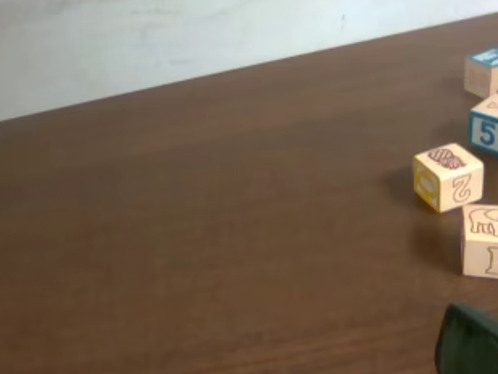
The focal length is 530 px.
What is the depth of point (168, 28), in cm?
59.6
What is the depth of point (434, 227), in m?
0.332
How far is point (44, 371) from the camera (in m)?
0.308
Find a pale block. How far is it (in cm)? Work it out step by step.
Pixel: (447, 167)
Edge pixels: (414, 188), (483, 165)
Size in the image = sqrt((483 - 414)^2 + (188 - 165)^2) = 73 px
Physical size: about 4.5 cm
Depth = focal length * physical size / size in the image = 530 * 4.5 / 73 = 32.7 cm
